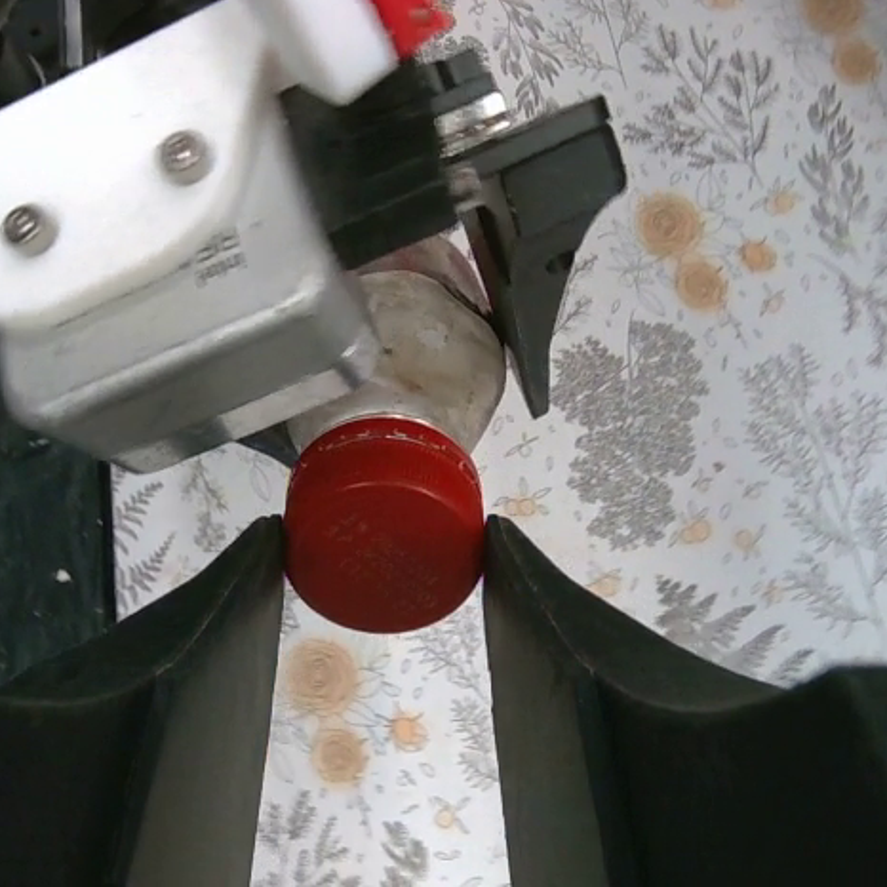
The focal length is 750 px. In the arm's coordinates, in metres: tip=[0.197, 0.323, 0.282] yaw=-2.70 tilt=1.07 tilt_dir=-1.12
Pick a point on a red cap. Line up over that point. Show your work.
Red cap: at (385, 514)
Going straight down, the gripper lands at: (385, 534)
Error right in the picture ~ 0.000 m
Error up in the picture ~ 0.002 m
Picture right, in the arm's axes = (cos(yaw), sin(yaw)) = (cos(-2.70), sin(-2.70)) = (-0.904, -0.427)
Picture up, in the arm's axes = (-sin(yaw), cos(yaw)) = (0.427, -0.904)
Move = error right * picture right + error up * picture up = 0.000 * (-0.904, -0.427) + 0.002 * (0.427, -0.904) = (0.001, -0.002) m
New position = tip + move = (0.197, 0.323) + (0.001, -0.002) = (0.198, 0.321) m
Distance to move = sqrt(0.001**2 + (-0.002)**2) = 0.002 m
Lined up before the move (within 0.02 m)? 0.002 < 0.02, so yes
